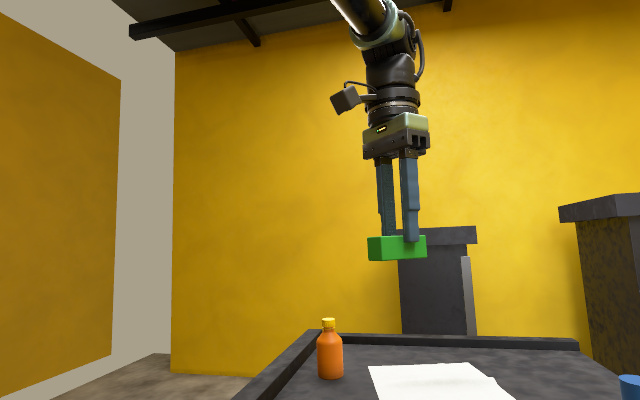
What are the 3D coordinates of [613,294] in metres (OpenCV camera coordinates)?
(1.420, 0.457, 1.665)

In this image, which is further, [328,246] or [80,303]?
[80,303]

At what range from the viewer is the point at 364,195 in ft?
8.83

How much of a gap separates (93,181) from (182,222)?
1174mm

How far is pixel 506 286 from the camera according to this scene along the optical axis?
2382 millimetres

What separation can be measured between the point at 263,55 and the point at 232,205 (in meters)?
1.35

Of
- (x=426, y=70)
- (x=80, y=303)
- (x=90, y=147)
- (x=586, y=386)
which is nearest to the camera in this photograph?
(x=586, y=386)

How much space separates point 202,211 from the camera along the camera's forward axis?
3.02 metres

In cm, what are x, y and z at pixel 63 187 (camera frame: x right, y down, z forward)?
(-233.2, -11.4, 312.9)

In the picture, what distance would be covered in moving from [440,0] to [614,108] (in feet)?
4.82

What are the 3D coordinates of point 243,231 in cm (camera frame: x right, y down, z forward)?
(-64.6, 26.6, 290.5)

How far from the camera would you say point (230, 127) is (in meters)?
3.05

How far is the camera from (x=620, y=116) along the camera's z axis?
91.87 inches

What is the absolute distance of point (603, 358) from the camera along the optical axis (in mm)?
1793

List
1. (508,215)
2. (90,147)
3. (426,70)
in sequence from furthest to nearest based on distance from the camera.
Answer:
(90,147)
(426,70)
(508,215)

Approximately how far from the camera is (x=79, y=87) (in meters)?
3.36

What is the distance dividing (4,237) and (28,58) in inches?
59.32

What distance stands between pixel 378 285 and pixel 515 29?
7.103 ft

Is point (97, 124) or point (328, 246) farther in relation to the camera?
point (97, 124)

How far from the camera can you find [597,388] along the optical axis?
699mm

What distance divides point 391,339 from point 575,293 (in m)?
1.94

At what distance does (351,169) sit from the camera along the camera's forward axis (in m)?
2.74

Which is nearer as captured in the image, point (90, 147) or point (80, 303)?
point (80, 303)
